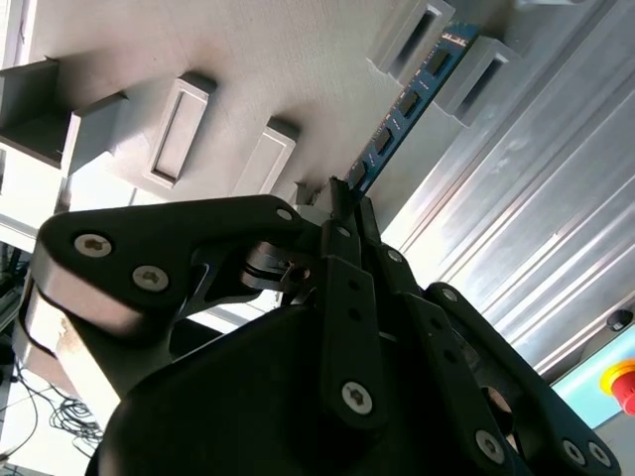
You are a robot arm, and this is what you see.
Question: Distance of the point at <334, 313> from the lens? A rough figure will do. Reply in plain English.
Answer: The distance between the lens and the point at <334, 313> is 8 centimeters.

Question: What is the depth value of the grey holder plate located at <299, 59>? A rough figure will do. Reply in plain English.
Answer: From the viewpoint of this photo, the grey holder plate located at <299, 59> is 19 centimeters away.

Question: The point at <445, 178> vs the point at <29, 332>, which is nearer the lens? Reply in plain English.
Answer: Of the two, the point at <445, 178> and the point at <29, 332>, the one nearest the camera is the point at <29, 332>.

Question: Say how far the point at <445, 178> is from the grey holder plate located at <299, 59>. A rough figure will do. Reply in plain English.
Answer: Measured point to point, the point at <445, 178> and the grey holder plate located at <299, 59> are 10 centimeters apart.

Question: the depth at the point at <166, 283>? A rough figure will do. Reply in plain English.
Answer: In this image, the depth of the point at <166, 283> is roughly 8 centimeters.

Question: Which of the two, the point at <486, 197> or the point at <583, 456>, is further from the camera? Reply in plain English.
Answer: From the camera's viewpoint, the farther of the point at <486, 197> and the point at <583, 456> is the point at <486, 197>.

